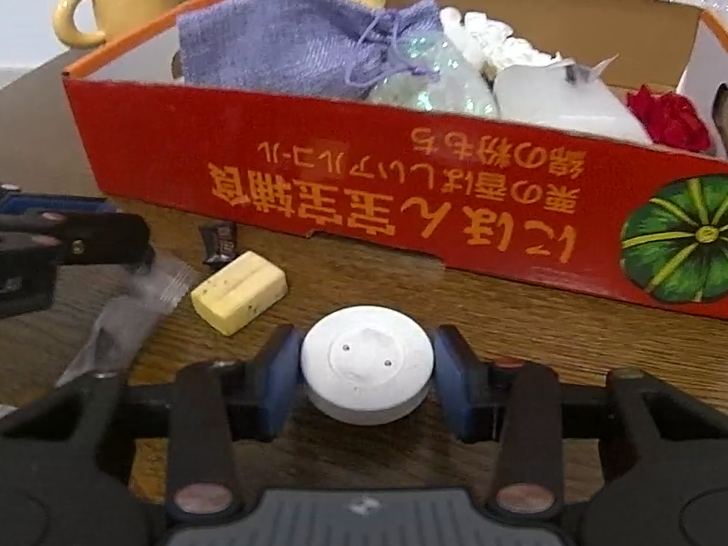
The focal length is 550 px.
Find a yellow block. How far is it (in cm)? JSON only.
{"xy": [238, 282], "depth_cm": 19.9}
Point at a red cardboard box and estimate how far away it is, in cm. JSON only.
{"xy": [439, 208], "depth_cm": 19.8}
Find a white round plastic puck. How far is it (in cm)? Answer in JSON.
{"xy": [366, 366], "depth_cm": 13.4}
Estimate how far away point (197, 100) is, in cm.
20.7
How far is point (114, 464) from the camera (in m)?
0.069
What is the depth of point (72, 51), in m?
0.510
